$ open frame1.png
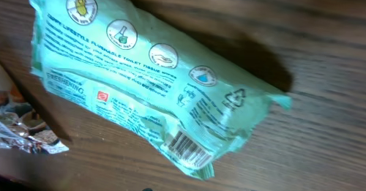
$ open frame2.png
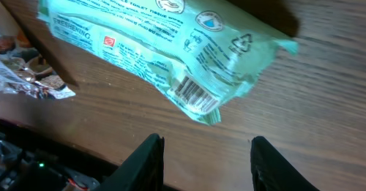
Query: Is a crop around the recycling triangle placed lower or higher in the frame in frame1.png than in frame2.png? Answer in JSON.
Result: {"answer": "lower"}
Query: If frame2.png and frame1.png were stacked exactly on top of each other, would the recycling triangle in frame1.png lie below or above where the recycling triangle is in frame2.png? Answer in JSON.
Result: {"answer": "below"}
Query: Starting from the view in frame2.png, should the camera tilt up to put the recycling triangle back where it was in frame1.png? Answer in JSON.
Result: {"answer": "yes"}
